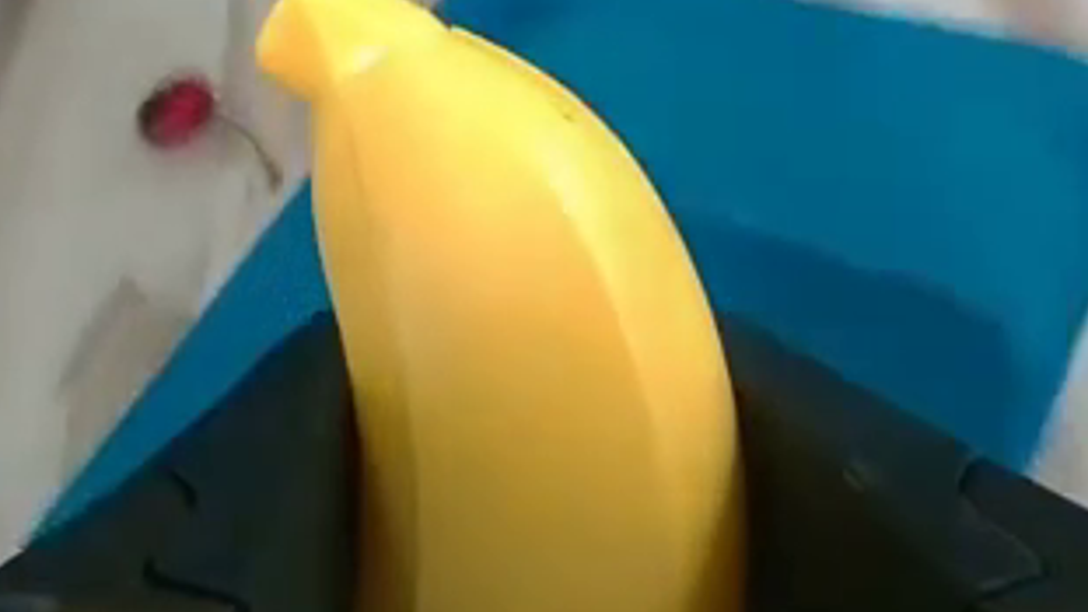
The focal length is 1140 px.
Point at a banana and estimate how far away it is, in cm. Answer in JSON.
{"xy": [540, 382], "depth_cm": 8.3}
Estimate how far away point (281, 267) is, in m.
0.199
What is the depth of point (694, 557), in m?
0.083
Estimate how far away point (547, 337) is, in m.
0.083
